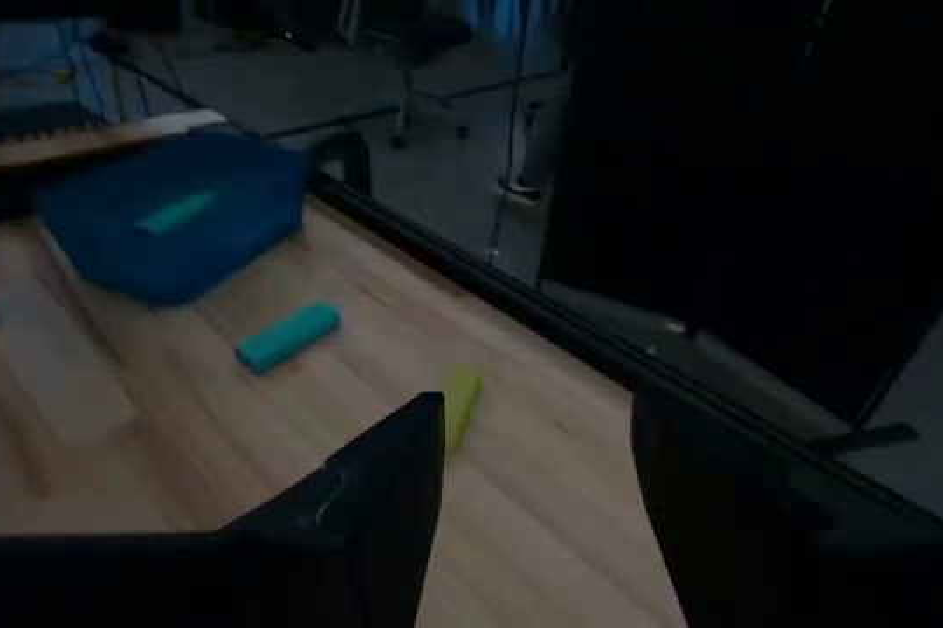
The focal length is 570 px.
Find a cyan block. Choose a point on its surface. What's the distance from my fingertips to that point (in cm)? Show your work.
Where the fingertips would meet: at (543, 413), depth ≈ 10.9 cm
Cyan block: at (289, 335), depth ≈ 40.2 cm
Ahead = object depth - fingertip depth = 40.2 - 10.9 = 29.3 cm
Right of the fingertips ≈ -15.2 cm
Down from the fingertips ≈ -0.5 cm
Total distance = √(ahead² + right² + down²) = √(29.3² + (-15.2)² + (-0.5)²) = 33.0 cm
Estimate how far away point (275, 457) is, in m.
0.33
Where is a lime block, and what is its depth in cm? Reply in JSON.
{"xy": [460, 405], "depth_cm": 36.4}
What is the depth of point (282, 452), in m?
0.34
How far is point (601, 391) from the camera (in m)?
0.41
